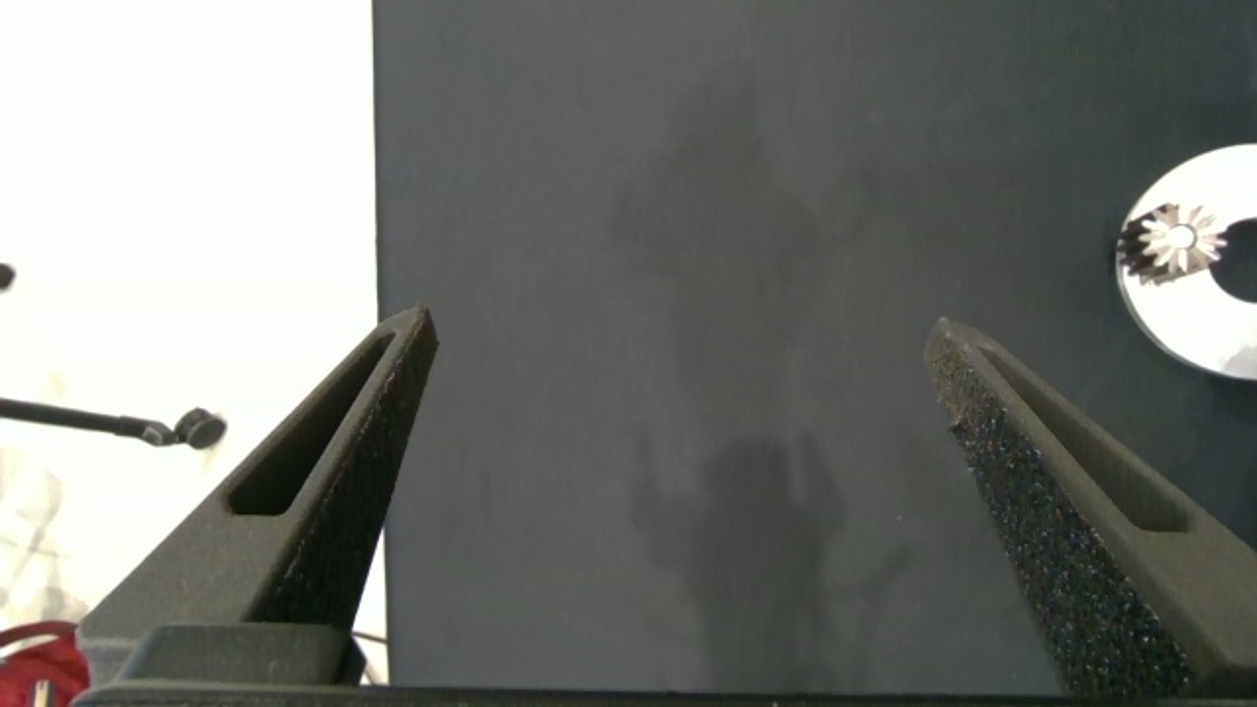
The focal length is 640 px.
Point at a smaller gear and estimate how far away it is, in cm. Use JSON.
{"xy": [1171, 242], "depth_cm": 37.5}
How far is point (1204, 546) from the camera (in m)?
0.07
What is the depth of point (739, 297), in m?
0.44
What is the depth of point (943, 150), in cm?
42.6
